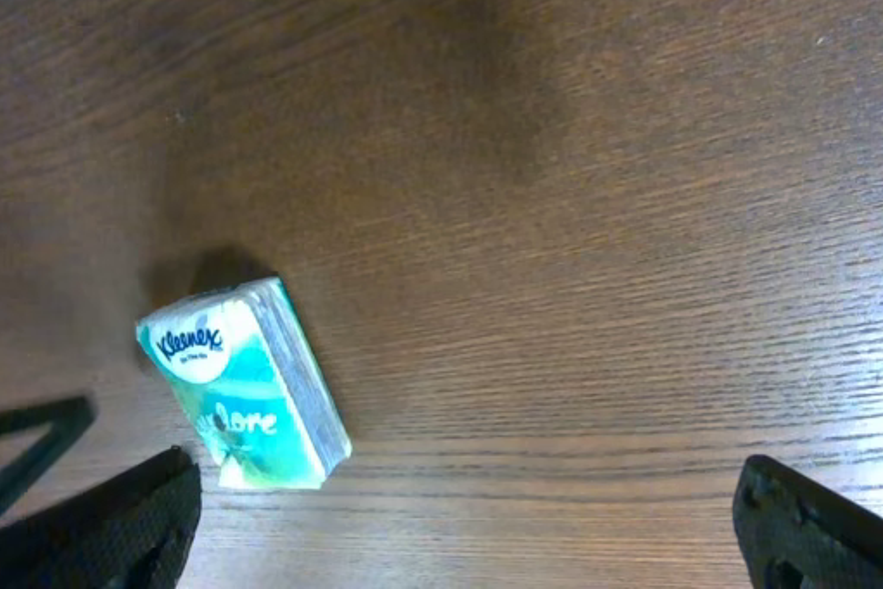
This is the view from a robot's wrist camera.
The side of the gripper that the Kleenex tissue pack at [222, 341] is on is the left.
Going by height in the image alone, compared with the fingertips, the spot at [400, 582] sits lower.
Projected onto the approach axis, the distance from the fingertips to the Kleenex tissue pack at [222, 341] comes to 8.8 cm.
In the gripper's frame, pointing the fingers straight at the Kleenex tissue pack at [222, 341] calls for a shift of 8.1 cm left and 2.6 cm down.
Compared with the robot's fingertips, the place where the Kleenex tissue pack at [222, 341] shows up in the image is higher.
